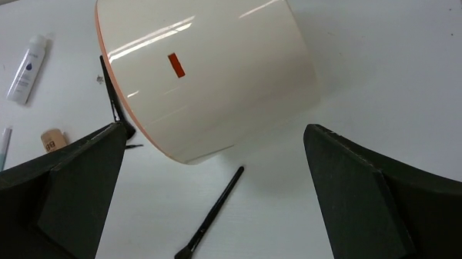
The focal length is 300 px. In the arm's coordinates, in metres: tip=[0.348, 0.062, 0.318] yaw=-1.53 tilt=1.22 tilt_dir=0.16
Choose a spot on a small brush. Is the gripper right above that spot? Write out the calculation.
Small brush: at (183, 256)
Where the gripper would land: (288, 173)
Gap right in the image ≈ -0.157 m
Gap up in the image ≈ -0.113 m
Image right, in the arm's axes = (cos(yaw), sin(yaw)) = (cos(-1.53), sin(-1.53)) = (0.041, -0.999)
Image up, in the arm's axes = (-sin(yaw), cos(yaw)) = (0.999, 0.041)
Move = gap right × image right + gap up × image up = -0.157 × (0.041, -0.999) + (-0.113) × (0.999, 0.041) = (-0.119, 0.152) m
Goal = tip + move = (0.348, 0.062) + (-0.119, 0.152) = (0.229, 0.214) m
Distance to move = √((-0.119)² + 0.152²) = 0.193 m
Lined up (within 0.02 m)? 0.193 ≥ 0.02, so no
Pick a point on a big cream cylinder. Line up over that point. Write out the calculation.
Big cream cylinder: at (209, 65)
Where the gripper would land: (288, 173)
Gap right in the image ≈ -0.033 m
Gap up in the image ≈ 0.074 m
Image right, in the arm's axes = (cos(yaw), sin(yaw)) = (cos(-1.53), sin(-1.53)) = (0.041, -0.999)
Image up, in the arm's axes = (-sin(yaw), cos(yaw)) = (0.999, 0.041)
Move = gap right × image right + gap up × image up = -0.033 × (0.041, -0.999) + 0.074 × (0.999, 0.041) = (0.073, 0.036) m
Goal = tip + move = (0.348, 0.062) + (0.073, 0.036) = (0.421, 0.098) m
Distance to move = √(0.073² + 0.036²) = 0.081 m
Lined up before the move (within 0.02 m)? 0.081 ≥ 0.02, so no
